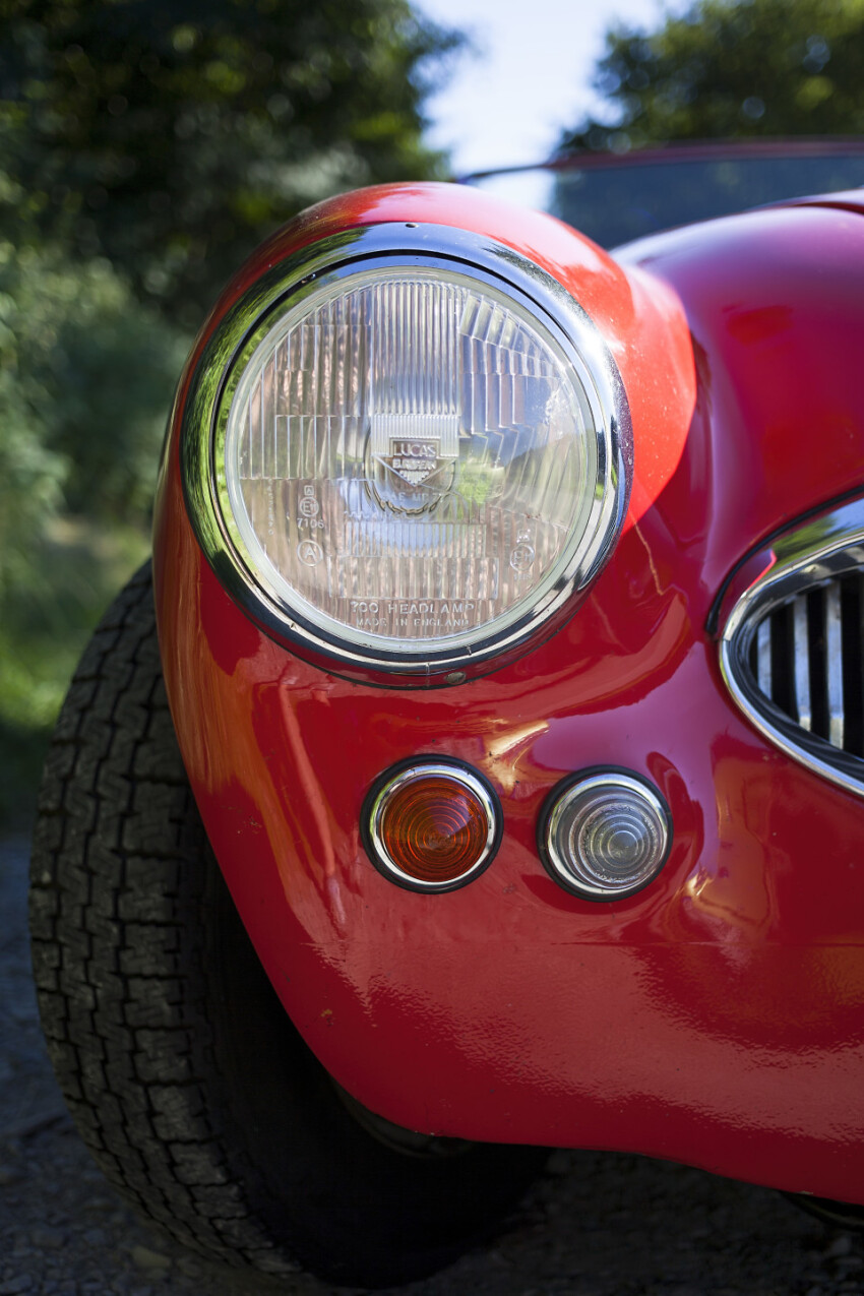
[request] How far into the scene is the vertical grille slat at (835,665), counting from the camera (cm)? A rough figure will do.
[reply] It's roughly 73 centimeters from the lens.
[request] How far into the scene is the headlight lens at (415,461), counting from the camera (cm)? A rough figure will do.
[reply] It's roughly 70 centimeters from the lens.
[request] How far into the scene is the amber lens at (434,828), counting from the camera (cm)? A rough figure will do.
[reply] It's roughly 69 centimeters from the lens.
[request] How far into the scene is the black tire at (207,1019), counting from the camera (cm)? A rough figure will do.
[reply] It's roughly 82 centimeters from the lens.
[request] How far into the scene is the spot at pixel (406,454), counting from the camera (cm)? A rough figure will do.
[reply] It's roughly 70 centimeters from the lens.
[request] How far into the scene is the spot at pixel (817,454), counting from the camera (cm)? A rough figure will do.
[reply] It's roughly 74 centimeters from the lens.
